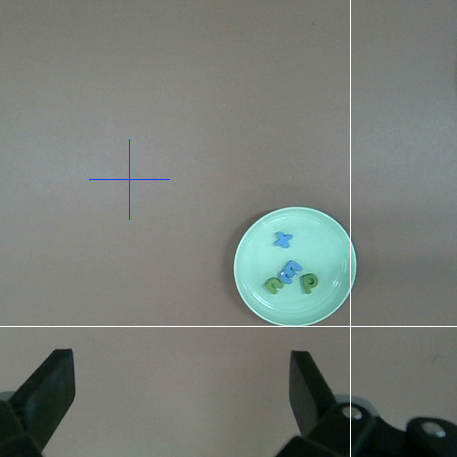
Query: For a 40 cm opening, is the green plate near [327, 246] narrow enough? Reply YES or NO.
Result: YES
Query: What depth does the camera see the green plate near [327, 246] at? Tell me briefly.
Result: Roughly 61.8 cm from the viewpoint.
